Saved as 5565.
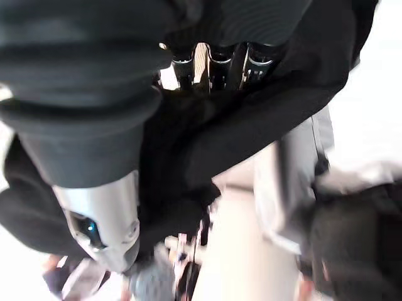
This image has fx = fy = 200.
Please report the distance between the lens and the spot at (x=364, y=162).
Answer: 22.4 cm
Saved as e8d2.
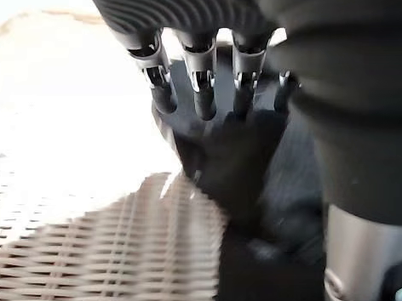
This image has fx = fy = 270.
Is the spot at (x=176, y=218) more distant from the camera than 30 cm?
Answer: no
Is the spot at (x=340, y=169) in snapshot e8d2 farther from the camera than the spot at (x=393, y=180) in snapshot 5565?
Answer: no
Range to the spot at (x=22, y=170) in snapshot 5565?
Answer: 8.4 cm
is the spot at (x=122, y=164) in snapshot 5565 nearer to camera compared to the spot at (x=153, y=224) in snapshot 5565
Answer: yes
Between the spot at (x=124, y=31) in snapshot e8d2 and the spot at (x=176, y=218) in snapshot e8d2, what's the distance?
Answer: 12.2 cm
